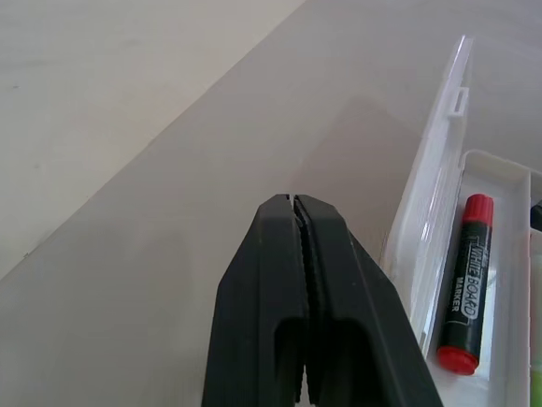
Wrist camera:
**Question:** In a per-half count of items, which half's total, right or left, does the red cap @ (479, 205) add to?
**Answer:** right

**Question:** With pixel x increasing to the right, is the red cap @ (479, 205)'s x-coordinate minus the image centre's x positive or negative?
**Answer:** positive

